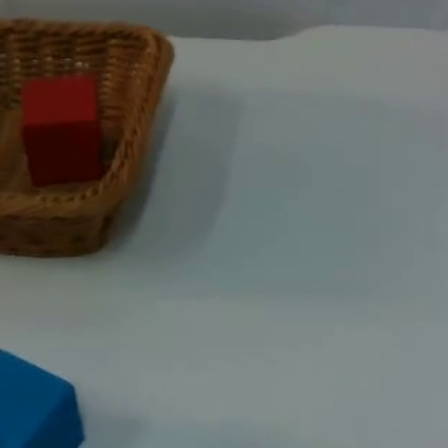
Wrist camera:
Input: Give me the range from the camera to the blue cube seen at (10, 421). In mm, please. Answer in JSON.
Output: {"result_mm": 420}
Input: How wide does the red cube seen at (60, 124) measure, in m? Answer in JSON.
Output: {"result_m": 0.049}
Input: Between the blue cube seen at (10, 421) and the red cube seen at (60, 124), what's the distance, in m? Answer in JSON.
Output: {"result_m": 0.220}
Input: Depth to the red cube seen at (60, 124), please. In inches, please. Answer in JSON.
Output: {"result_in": 21.7}
